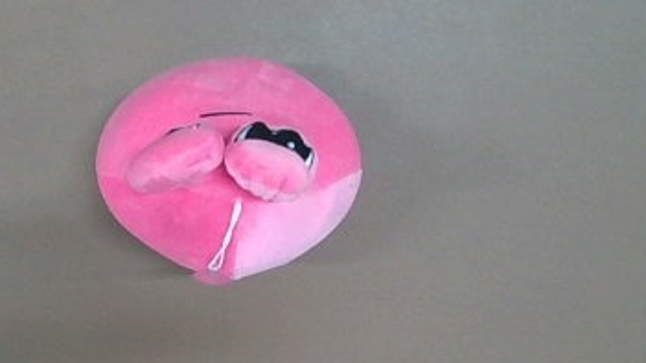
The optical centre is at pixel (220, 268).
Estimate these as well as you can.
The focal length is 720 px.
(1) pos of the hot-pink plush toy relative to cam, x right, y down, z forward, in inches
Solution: (0.2, -2.4, 16.7)
